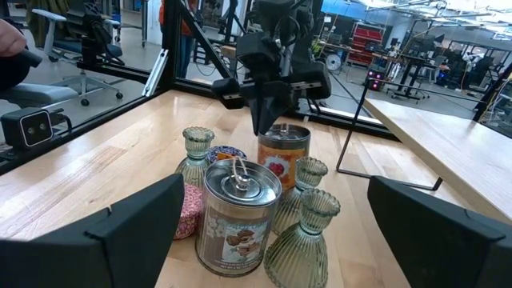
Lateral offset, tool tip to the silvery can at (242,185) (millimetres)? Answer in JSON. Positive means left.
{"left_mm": 21}

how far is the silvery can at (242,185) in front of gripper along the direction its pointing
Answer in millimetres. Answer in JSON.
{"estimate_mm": 108}

